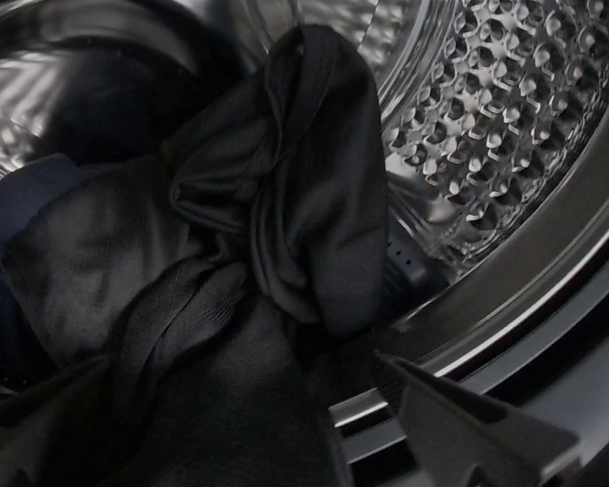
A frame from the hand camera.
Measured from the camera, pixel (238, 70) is 0.184 meters away.
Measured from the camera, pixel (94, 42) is 0.124 meters away.
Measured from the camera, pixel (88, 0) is 0.100 meters away.
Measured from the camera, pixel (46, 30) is 0.100 meters away.
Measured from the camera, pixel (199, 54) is 0.164 meters away.
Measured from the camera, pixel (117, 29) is 0.124 meters away.
